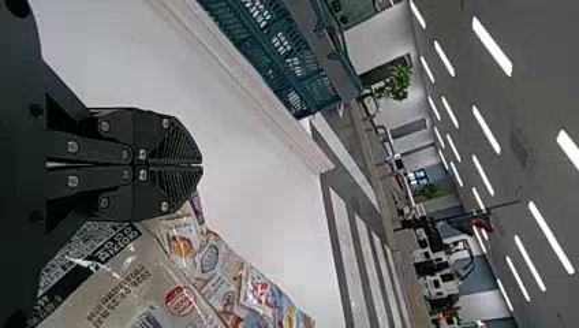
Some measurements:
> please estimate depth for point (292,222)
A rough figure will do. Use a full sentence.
The distance between the camera and point (292,222) comes out to 0.5 m.
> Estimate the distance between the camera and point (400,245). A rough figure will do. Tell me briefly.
Point (400,245) appears at a camera distance of 6.3 m.
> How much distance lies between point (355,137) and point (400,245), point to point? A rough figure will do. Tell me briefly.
The distance of point (355,137) from point (400,245) is about 2.6 m.
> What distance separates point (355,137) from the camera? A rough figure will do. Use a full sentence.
From where the picture was taken, point (355,137) is about 7.1 m away.
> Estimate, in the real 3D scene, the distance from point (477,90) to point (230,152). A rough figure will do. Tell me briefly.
Going straight from point (477,90) to point (230,152) covers 7.1 m.
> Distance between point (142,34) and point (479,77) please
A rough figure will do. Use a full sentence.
In the real scene, point (142,34) and point (479,77) are separated by 6.7 m, point to point.
